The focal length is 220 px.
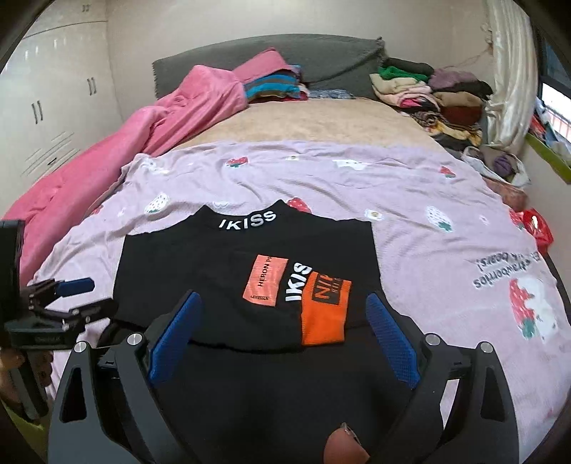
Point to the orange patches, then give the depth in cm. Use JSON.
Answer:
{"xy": [323, 311], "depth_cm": 22.4}

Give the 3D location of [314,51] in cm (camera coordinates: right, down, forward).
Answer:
(25.6, -154.1, 135.9)

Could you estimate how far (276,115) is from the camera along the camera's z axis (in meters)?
1.020

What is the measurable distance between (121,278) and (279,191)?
0.329m

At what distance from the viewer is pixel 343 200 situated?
39.4 cm

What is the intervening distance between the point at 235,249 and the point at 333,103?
53.29 inches

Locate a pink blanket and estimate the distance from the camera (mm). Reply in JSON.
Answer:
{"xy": [118, 150], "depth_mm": 546}

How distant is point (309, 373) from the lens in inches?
7.24

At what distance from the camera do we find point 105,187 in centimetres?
49.6

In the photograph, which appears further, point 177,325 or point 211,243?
point 211,243

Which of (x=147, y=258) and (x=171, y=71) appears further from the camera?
(x=171, y=71)

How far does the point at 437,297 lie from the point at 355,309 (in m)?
0.125

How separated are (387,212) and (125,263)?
0.460 m

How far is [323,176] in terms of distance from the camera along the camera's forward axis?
464mm

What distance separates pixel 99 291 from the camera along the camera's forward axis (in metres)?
0.262

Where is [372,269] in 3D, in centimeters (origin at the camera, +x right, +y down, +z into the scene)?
(11.6, 4.6, 26.8)

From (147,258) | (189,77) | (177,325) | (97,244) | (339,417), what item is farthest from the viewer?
(189,77)

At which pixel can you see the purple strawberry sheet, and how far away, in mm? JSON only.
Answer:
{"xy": [446, 200], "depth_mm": 394}

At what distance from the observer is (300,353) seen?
0.661 ft

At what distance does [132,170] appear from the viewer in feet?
1.859
